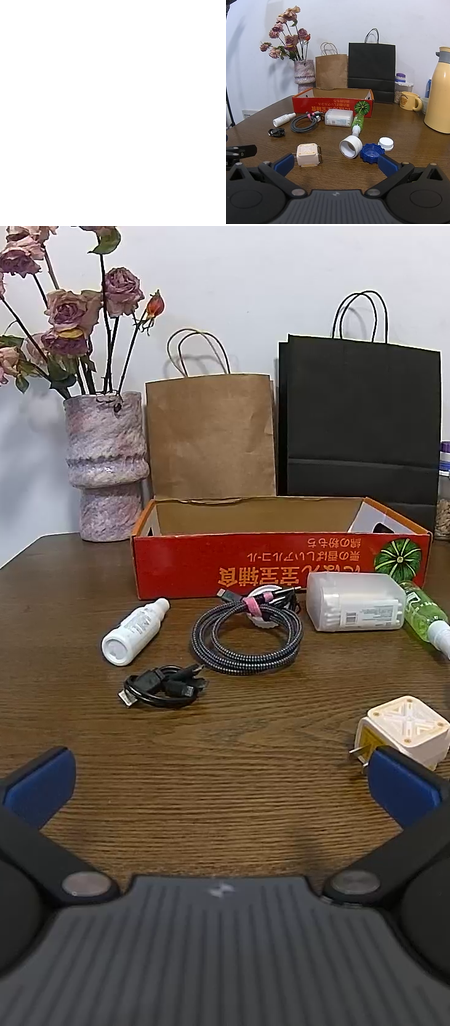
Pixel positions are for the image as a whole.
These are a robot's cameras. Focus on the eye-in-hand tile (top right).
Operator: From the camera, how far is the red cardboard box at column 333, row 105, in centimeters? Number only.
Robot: 49.3
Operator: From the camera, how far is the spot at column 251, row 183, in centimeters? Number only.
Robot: 4.9
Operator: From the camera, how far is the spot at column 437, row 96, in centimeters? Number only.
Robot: 34.9
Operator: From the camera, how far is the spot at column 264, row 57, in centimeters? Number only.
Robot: 88.6
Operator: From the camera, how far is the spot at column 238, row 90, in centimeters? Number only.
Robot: 108.6
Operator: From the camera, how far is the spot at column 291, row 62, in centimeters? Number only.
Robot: 85.6
